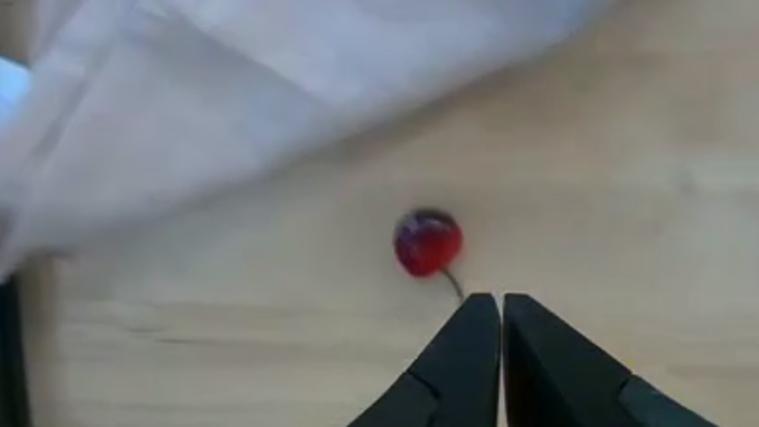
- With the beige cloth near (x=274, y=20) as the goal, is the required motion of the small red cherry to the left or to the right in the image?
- Left
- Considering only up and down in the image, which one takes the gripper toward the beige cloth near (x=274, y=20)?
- Up
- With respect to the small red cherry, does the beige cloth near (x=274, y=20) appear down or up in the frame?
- Up
